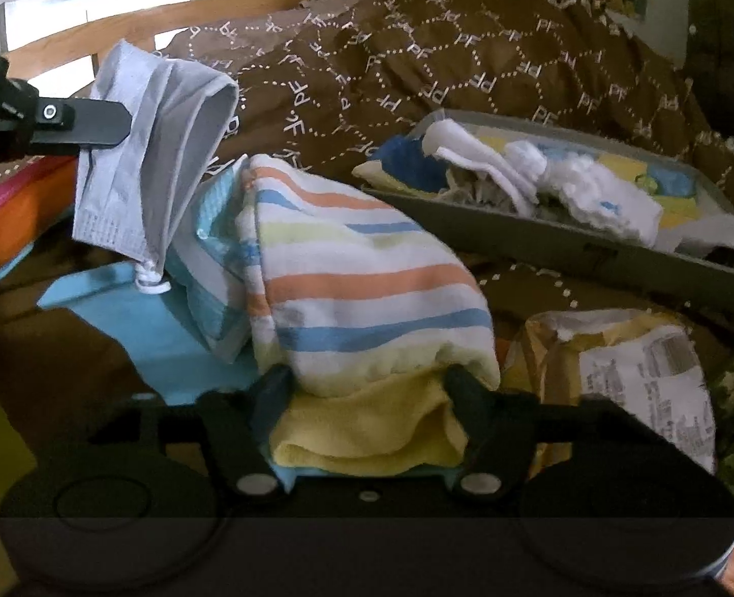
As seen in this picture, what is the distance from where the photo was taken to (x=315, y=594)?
1.45 inches

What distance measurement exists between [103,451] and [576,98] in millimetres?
564

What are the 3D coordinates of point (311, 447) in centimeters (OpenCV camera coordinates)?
(-1.8, 4.9, 11.6)

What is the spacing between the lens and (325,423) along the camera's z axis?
12.0 centimetres

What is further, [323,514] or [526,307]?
[526,307]

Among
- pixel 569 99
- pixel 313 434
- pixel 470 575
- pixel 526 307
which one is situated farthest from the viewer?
pixel 569 99

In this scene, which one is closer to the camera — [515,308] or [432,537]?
[432,537]

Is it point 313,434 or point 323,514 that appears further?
point 313,434

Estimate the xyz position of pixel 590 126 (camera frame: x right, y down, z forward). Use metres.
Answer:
(0.294, -0.228, 0.394)

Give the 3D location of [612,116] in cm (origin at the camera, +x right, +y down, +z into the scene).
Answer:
(33.3, -25.0, 38.7)

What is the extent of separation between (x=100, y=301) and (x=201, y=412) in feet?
0.514

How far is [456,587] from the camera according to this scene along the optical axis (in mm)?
37

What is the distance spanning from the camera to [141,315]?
0.183 metres

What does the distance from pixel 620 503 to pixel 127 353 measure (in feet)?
0.690

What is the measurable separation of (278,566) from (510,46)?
1.990 ft

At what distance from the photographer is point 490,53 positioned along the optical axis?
43.3 cm

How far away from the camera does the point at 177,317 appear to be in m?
0.186

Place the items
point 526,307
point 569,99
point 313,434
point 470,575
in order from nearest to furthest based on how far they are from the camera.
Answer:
point 470,575
point 313,434
point 526,307
point 569,99

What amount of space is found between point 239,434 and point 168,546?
0.110ft

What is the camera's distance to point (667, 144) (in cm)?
35.5

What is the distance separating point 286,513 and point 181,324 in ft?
0.516

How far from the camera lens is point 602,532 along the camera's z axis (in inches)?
1.61

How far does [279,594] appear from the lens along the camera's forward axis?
0.119 ft
